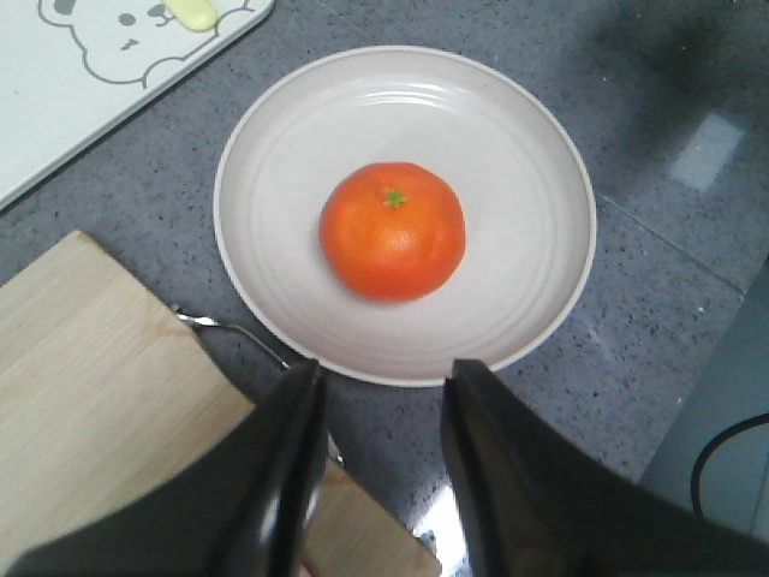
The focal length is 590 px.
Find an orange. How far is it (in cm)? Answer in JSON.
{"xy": [391, 219], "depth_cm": 26.6}
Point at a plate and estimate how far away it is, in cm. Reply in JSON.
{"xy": [434, 108], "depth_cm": 36.0}
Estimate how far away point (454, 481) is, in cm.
11.3
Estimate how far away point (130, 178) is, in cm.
32.7
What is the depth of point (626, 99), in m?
0.38
